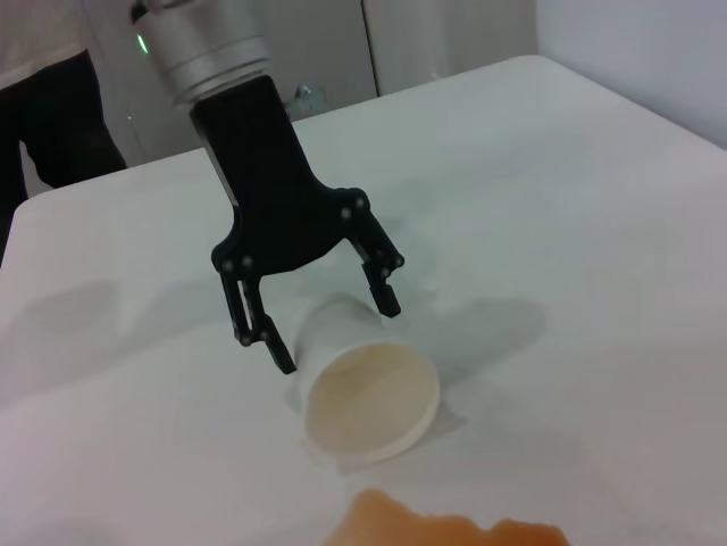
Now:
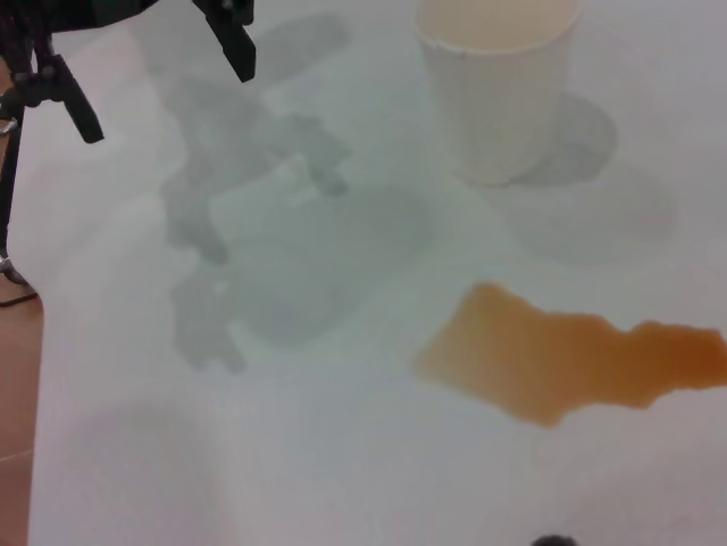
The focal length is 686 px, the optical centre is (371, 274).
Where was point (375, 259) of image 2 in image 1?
[284, 473]
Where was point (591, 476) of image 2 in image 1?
out of view
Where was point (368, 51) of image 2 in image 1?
[289, 286]
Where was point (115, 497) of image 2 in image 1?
out of view
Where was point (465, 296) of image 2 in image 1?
[360, 503]
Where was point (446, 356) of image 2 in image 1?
out of view
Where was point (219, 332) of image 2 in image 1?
out of view
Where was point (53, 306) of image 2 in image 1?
out of view
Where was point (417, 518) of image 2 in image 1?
out of view
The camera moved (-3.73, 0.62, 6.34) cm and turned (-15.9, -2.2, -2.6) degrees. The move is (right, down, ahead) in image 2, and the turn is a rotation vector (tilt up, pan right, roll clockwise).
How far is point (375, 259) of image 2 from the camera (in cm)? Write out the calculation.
In image 1: (284, 473)
Lens distortion: small
With the camera's turn undone = (284, 473) rotated by (15.9, 2.2, 2.6) degrees = (309, 274)
Shift in x = 309 - 375 = -66 px
Pixels from centre = 309 - 371 = -62 px
Depth = (focal length * move right - pixels from centre * move ahead) / shift = (686 * (-3.73) - (-62) * 6.34) / (-66) = (-2558.78 - (-393.08)) / (-66) = -2165.7 / (-66) = 32.8 cm
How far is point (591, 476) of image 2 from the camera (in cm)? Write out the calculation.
In image 1: out of view, so can't triangulate
Depth by eye ~ 25.4 cm
